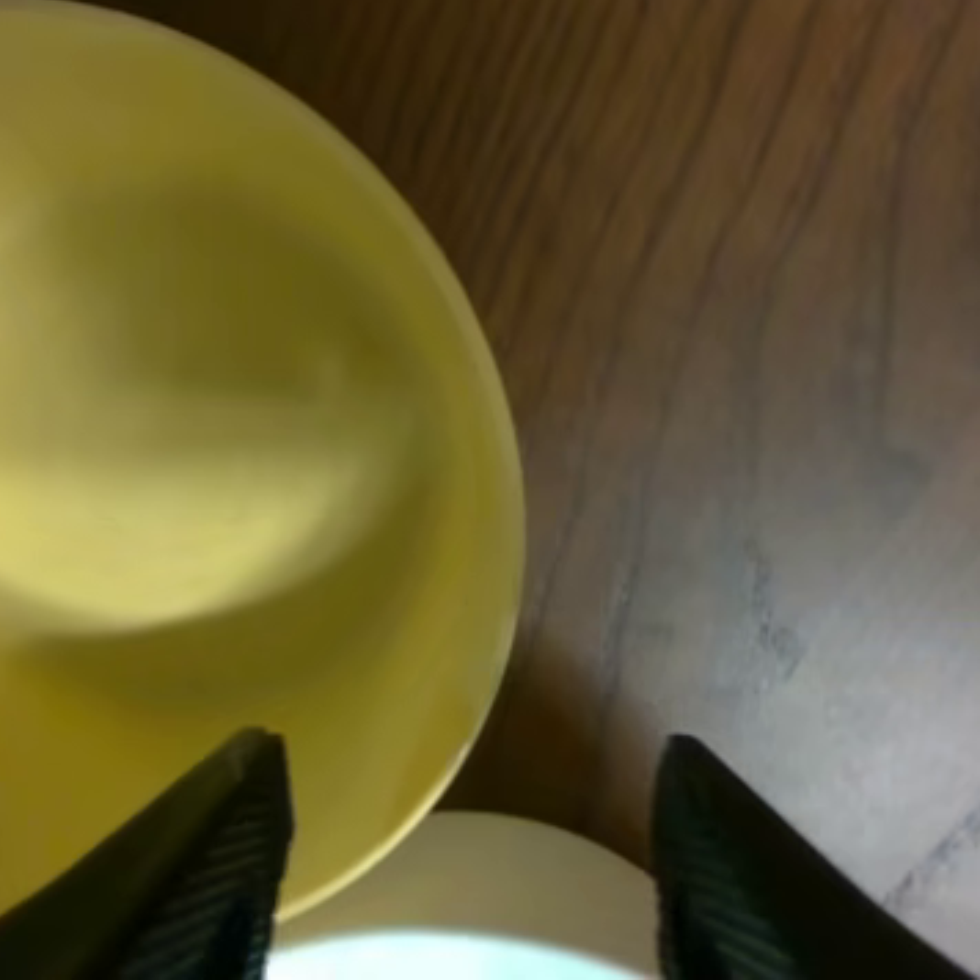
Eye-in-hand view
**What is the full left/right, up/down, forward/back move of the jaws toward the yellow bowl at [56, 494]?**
70 mm left / 5 mm up / 67 mm forward.

